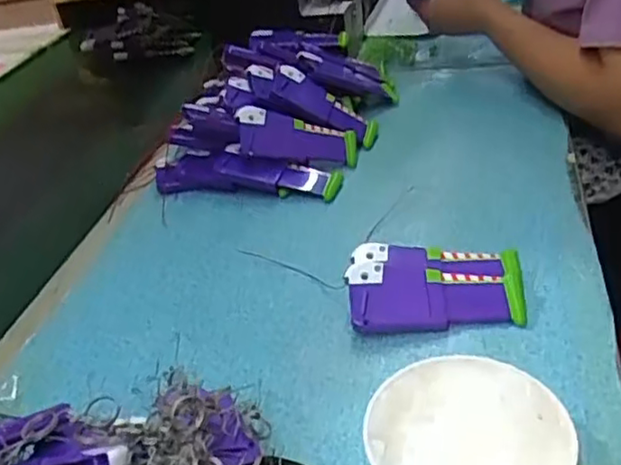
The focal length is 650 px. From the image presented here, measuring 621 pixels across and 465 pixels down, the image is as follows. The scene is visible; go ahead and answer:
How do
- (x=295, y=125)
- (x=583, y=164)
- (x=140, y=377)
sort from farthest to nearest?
(x=583, y=164)
(x=295, y=125)
(x=140, y=377)

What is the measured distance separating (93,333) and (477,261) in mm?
289

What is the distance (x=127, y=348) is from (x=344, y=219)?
215 millimetres

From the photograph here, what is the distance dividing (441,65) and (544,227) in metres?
0.38

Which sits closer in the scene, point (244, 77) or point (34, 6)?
point (244, 77)

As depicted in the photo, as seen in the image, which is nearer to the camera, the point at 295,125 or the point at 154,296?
the point at 154,296

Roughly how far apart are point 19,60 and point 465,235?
921mm

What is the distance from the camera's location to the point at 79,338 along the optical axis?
48.3cm

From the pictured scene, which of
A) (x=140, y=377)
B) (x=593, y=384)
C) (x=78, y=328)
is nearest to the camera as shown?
(x=593, y=384)

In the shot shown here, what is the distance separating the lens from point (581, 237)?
0.51 meters

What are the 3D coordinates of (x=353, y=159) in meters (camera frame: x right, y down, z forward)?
(0.042, -0.072, 0.640)

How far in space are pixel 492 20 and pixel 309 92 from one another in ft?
0.84

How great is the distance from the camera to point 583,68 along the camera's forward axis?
615 millimetres

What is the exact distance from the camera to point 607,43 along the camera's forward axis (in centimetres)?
58.4

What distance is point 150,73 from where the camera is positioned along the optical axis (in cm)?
105.9

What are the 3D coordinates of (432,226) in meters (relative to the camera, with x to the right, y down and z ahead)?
(0.102, -0.005, 0.538)

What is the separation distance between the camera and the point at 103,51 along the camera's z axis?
106.5cm

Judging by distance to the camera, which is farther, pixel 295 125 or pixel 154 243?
pixel 295 125

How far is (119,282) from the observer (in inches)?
21.15

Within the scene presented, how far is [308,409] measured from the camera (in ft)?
1.32

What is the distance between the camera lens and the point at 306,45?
76.2 centimetres

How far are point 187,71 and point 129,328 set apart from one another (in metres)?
0.63

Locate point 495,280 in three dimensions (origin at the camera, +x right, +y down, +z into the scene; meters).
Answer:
(0.129, 0.034, 0.451)
